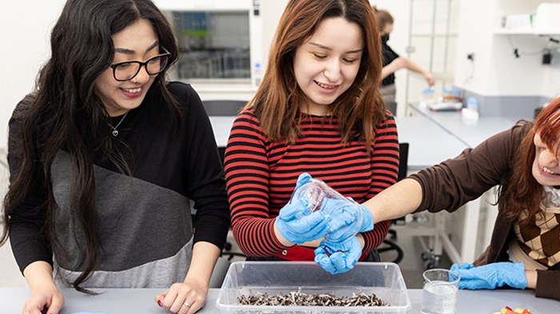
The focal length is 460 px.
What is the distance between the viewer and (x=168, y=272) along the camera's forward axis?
1.25m

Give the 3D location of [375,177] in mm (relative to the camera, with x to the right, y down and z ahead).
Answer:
(245, 51, 1153)

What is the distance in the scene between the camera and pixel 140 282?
4.05 ft

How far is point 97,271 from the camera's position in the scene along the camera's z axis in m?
1.21

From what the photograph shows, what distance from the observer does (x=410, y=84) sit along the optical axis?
516 cm

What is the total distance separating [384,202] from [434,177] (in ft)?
0.58

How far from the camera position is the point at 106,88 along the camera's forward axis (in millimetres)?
1101

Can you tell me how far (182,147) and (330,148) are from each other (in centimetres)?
39

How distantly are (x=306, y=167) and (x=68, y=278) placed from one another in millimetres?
660

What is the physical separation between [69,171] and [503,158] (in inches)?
41.7

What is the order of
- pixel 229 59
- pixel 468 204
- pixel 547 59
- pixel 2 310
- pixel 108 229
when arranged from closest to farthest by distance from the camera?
pixel 2 310
pixel 108 229
pixel 468 204
pixel 547 59
pixel 229 59

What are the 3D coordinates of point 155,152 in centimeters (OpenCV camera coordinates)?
(-31, -1, 120)

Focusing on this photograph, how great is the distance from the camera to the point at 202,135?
1.25m

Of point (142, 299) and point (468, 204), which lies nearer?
point (142, 299)

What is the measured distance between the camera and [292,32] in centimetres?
102

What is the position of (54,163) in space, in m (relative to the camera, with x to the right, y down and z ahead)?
(-0.54, 0.02, 1.16)

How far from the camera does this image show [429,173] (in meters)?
1.15

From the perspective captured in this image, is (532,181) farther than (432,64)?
No

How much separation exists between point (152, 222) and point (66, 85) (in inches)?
15.1

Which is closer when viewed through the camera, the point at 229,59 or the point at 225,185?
the point at 225,185

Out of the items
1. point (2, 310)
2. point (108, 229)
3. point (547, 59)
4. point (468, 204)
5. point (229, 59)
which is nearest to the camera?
point (2, 310)

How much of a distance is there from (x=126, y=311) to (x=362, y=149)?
64 centimetres

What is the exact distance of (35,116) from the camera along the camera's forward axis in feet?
3.56
